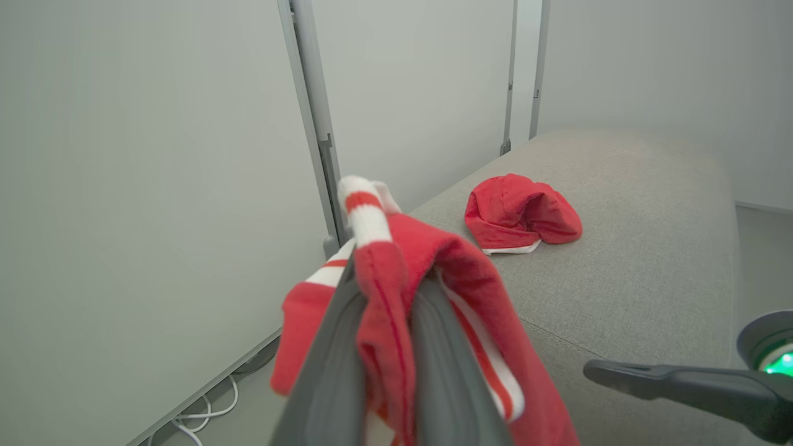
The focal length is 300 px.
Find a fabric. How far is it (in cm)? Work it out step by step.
Pixel: (521, 214)
Opposite edges: (510, 173), (530, 251)
Size in pixels = sqrt((530 - 510)**2 + (251 - 173)**2) = 81 px
True size ~ 12.8 cm
Distance = focal length * true size / size in pixels = 300 * 12.8 / 81 = 47.4 cm
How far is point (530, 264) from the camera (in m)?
0.440
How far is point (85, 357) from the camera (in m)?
0.457
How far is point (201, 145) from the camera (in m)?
0.525
